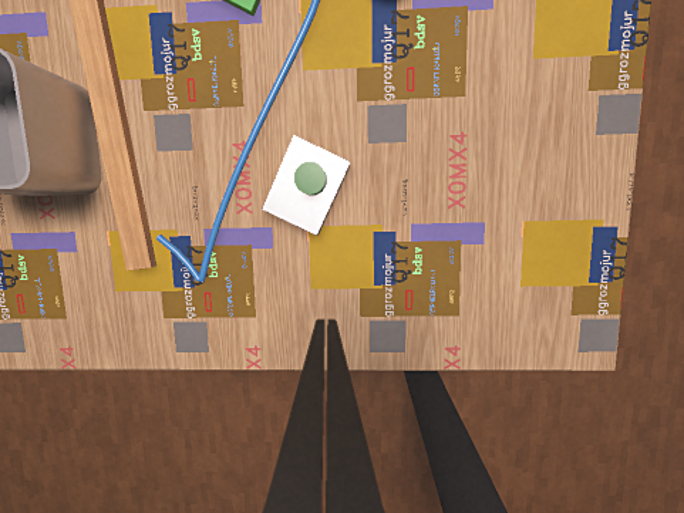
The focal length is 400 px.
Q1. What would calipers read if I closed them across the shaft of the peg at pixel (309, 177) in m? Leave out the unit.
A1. 0.024

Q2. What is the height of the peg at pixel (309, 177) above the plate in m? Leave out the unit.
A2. 0.017

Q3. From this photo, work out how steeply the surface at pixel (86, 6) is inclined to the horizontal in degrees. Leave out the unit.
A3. 0

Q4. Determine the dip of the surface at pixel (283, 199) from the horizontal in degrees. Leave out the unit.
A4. 0

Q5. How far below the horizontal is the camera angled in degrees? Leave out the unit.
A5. 84

